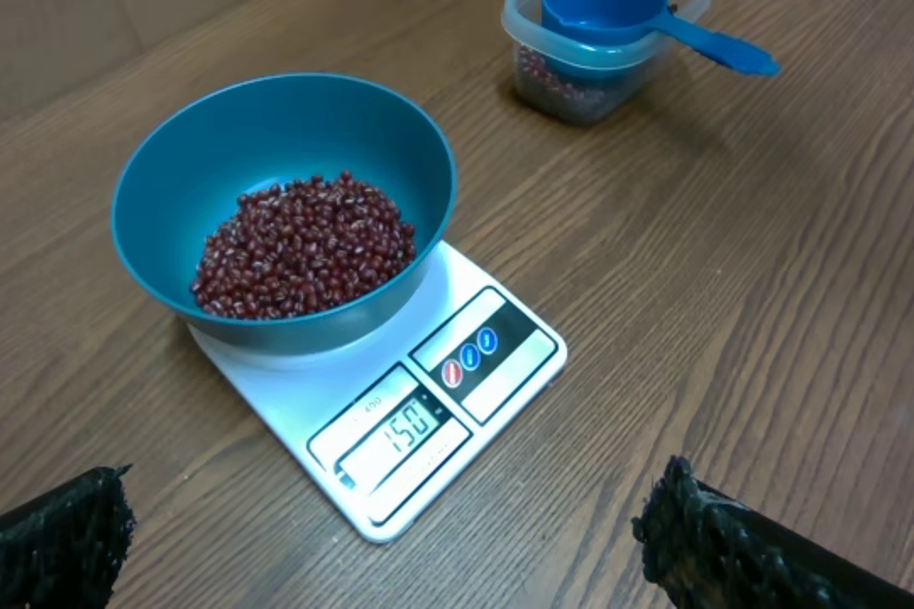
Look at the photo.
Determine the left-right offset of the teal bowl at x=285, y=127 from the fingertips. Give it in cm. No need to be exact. Left: 7 cm
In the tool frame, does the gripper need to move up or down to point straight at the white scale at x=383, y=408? Down
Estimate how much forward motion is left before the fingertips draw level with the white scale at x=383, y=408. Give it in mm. Around 165 mm
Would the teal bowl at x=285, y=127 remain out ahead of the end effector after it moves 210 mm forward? Yes
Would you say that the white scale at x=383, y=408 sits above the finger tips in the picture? Yes
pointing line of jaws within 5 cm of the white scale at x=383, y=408 No
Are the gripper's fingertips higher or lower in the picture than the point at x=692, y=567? Higher
